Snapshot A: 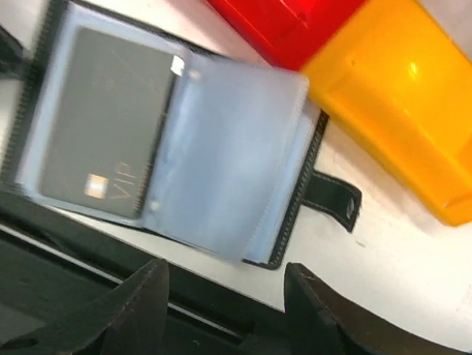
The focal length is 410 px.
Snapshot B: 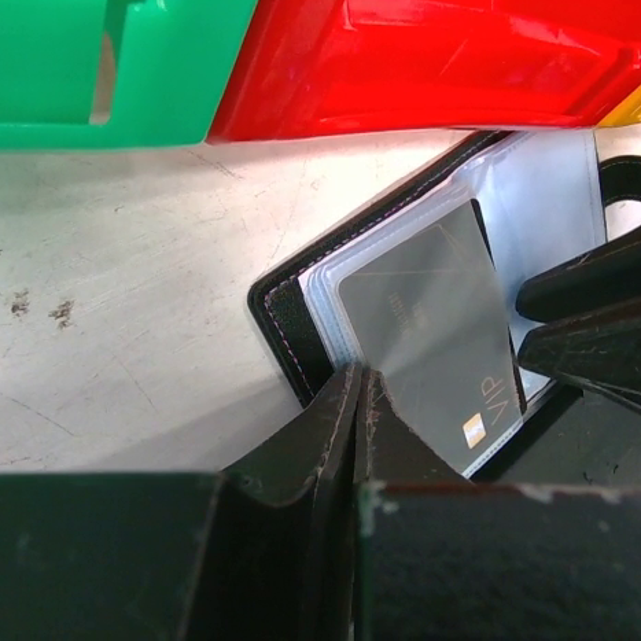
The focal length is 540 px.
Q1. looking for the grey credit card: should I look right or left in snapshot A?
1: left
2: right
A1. 1

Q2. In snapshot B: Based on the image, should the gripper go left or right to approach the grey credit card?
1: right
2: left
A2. 1

